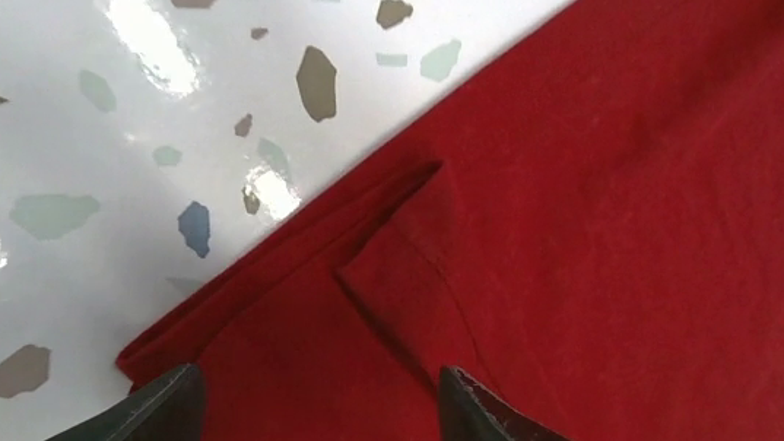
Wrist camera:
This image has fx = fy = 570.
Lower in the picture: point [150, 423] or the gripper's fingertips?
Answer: point [150, 423]
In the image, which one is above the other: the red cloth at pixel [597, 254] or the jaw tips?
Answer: the red cloth at pixel [597, 254]
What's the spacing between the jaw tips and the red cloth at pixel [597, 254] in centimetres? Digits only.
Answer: 13
